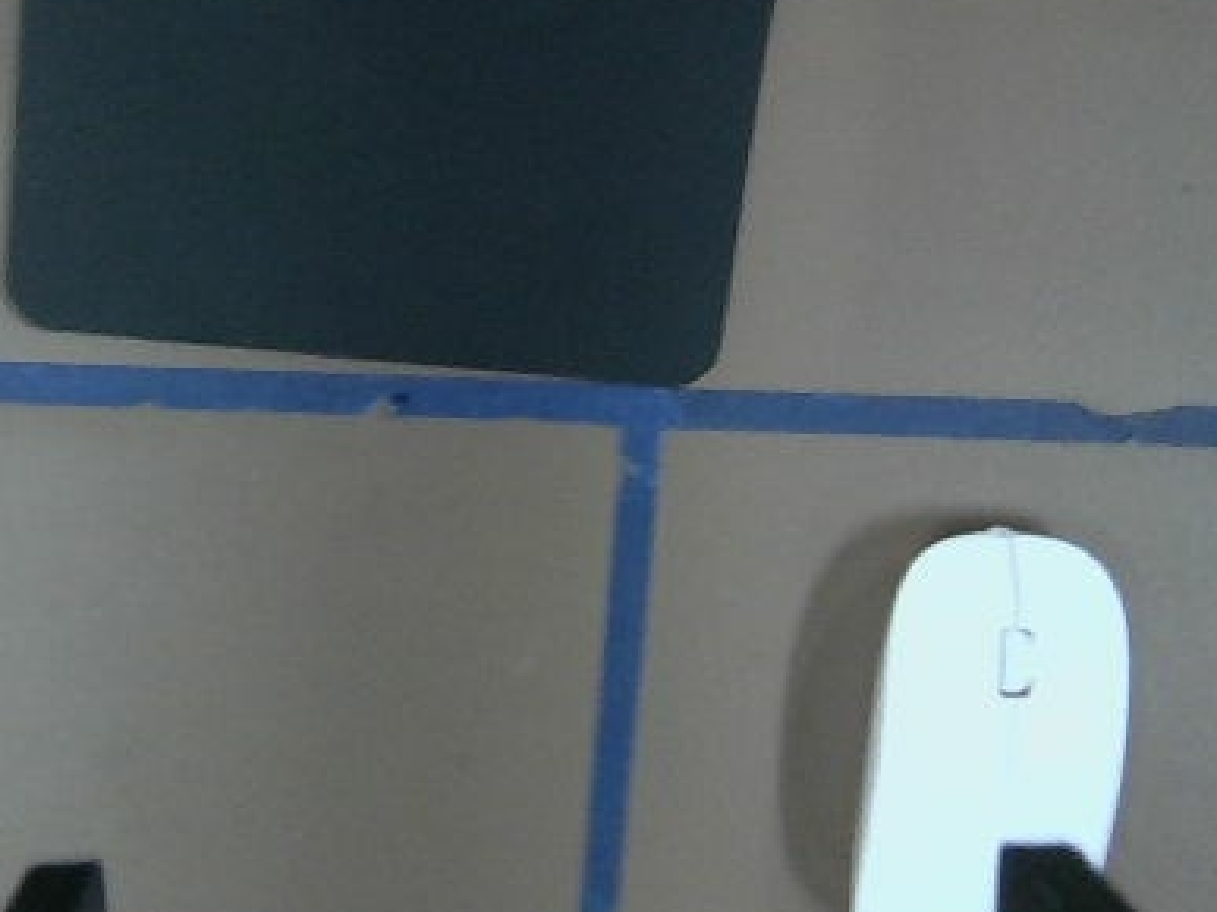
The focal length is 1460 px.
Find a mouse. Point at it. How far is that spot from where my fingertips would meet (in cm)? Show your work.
Where the fingertips would meet: at (541, 882), depth ≈ 16.0 cm
Mouse: at (998, 731), depth ≈ 33.8 cm
Ahead = object depth − fingertip depth = 33.8 − 16.0 = 17.8 cm
Right of the fingertips ≈ 11.9 cm
Down from the fingertips ≈ 2.9 cm
Total distance = √(ahead² + right² + down²) = √(17.8² + 11.9² + 2.9²) = 21.6 cm
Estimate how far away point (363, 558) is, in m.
0.345
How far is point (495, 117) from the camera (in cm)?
32.3
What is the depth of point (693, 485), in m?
0.344
